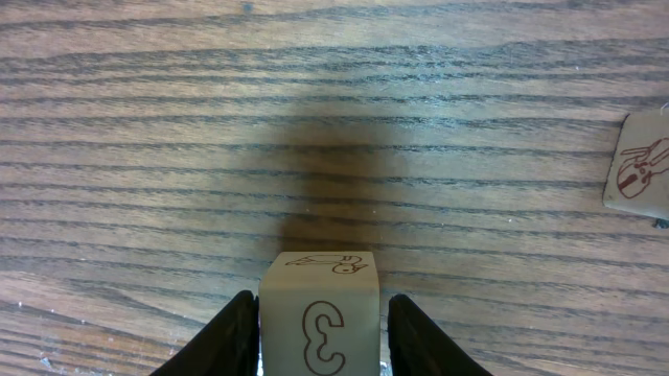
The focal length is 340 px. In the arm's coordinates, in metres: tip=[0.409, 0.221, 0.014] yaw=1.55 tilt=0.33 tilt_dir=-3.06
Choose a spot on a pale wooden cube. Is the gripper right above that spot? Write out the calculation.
Pale wooden cube: at (319, 319)
Where the gripper would land: (330, 310)
Error right in the picture ≈ -0.002 m
Error up in the picture ≈ 0.005 m, after correcting for the viewing angle (in raw pixels, the point is below the landing spot)
Picture right, in the arm's axes = (cos(yaw), sin(yaw)) = (cos(1.55), sin(1.55)) = (0.021, 1.000)
Picture up, in the arm's axes = (-sin(yaw), cos(yaw)) = (-1.000, 0.021)
Move = error right × picture right + error up × picture up = -0.002 × (0.021, 1.000) + 0.005 × (-1.000, 0.021) = (-0.005, -0.002) m
Goal = tip + move = (0.409, 0.221) + (-0.005, -0.002) = (0.404, 0.219) m
Distance to move = √((-0.005)² + (-0.002)²) = 0.005 m
Lined up (within 0.02 m)? 0.005 < 0.02, so yes
